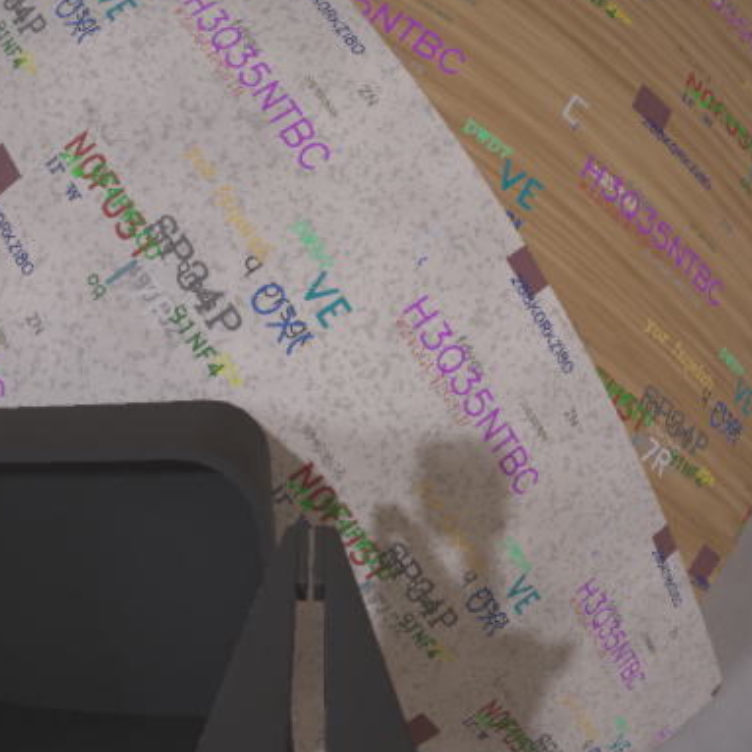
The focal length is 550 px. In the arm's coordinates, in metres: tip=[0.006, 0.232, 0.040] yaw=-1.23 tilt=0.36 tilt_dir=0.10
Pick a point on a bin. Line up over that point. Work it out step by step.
Bin: at (30, 599)
Going straight down, the gripper lands at: (289, 426)
Error right in the picture ≈ -0.112 m
Error up in the picture ≈ -0.080 m
Picture right, in the arm's axes = (cos(yaw), sin(yaw)) = (cos(-1.23), sin(-1.23)) = (0.334, -0.942)
Picture up, in the arm's axes = (-sin(yaw), cos(yaw)) = (0.942, 0.334)
Move = error right × picture right + error up × picture up = -0.112 × (0.334, -0.942) + (-0.080) × (0.942, 0.334) = (-0.113, 0.079) m
New position = tip + move = (0.006, 0.232) + (-0.113, 0.079) = (-0.107, 0.311) m
Distance to move = √((-0.113)² + 0.079²) = 0.138 m
Lined up already (within 0.02 m)? 0.138 ≥ 0.02, so no
